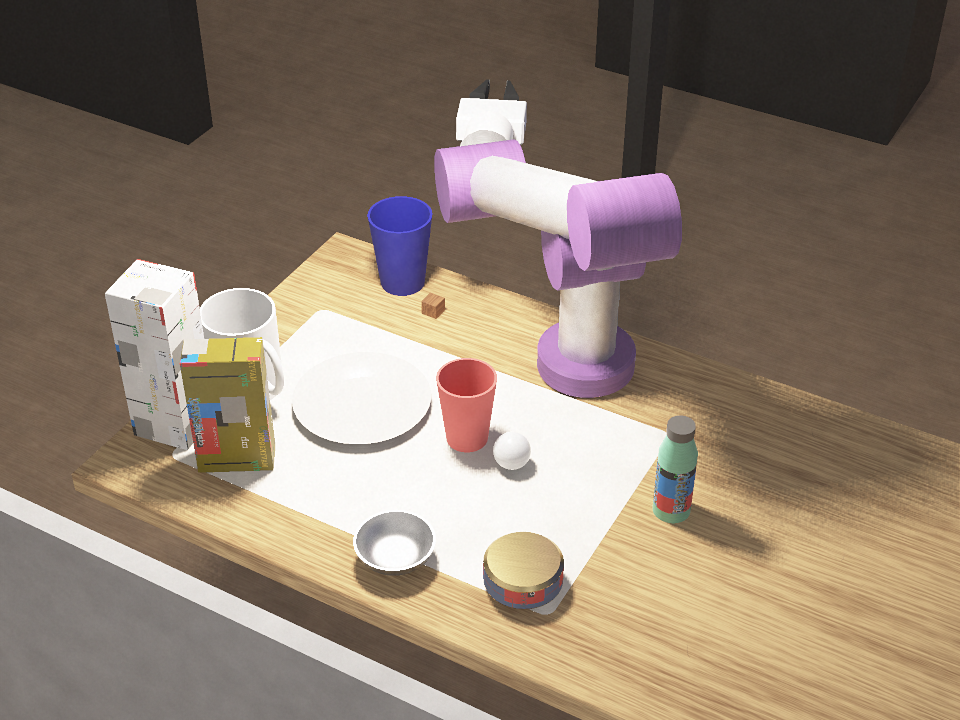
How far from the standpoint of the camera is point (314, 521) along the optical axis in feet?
5.404

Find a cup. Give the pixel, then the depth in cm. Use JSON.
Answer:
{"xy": [466, 402], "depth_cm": 166.8}

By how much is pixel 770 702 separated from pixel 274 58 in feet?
9.398

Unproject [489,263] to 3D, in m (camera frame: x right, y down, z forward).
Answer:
(0.021, -0.211, 3.254)

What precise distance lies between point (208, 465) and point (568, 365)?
1.456 feet

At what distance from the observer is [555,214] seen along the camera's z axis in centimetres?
164.7

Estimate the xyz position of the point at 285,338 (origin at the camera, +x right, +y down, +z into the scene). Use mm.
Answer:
(-248, -27, 1891)

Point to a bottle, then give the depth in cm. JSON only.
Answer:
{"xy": [676, 471], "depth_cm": 159.3}

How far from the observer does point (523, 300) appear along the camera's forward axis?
195.1 centimetres

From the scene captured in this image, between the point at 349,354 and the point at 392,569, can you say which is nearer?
the point at 392,569

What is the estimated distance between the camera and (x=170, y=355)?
164.0 centimetres

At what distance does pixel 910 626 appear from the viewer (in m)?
1.533

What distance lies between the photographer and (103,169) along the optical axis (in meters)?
3.542

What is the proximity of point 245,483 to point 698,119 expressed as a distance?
230.4 centimetres

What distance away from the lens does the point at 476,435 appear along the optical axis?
171.3cm

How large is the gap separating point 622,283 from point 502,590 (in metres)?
1.735

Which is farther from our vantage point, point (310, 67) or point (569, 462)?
point (310, 67)

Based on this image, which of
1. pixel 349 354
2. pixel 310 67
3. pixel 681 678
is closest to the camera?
pixel 681 678

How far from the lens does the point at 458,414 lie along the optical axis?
1.684m
